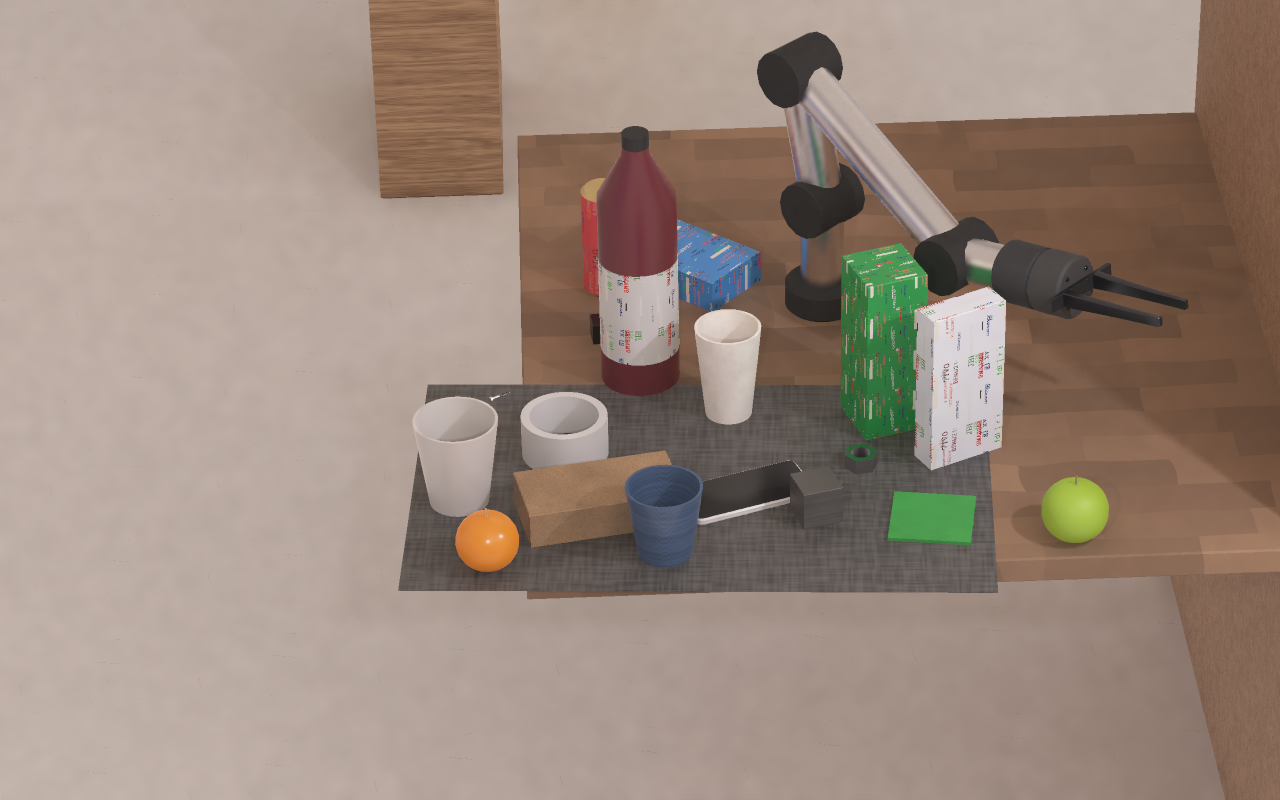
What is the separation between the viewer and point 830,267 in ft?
15.621

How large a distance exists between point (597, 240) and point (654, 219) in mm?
260

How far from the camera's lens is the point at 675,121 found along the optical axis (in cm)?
662.2

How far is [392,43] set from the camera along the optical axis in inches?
247.48

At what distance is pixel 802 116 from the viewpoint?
4675mm

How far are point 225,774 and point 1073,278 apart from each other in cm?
138.0

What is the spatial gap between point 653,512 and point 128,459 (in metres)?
1.674

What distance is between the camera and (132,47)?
6870 mm

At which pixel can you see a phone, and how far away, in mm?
[746,492], 4478 mm

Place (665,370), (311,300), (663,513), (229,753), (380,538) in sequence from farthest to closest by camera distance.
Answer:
(311,300), (380,538), (229,753), (665,370), (663,513)

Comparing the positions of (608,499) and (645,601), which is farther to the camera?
(645,601)

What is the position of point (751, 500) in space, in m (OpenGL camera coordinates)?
(0.119, -0.107, -4.465)

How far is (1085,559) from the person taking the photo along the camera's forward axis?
4.381m

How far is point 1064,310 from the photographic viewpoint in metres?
4.468

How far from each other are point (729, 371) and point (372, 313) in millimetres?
1667

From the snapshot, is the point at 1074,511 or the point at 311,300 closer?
the point at 1074,511

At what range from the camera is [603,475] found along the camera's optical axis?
14.608 feet

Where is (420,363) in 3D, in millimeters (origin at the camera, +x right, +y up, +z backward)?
(-317, 53, -6032)
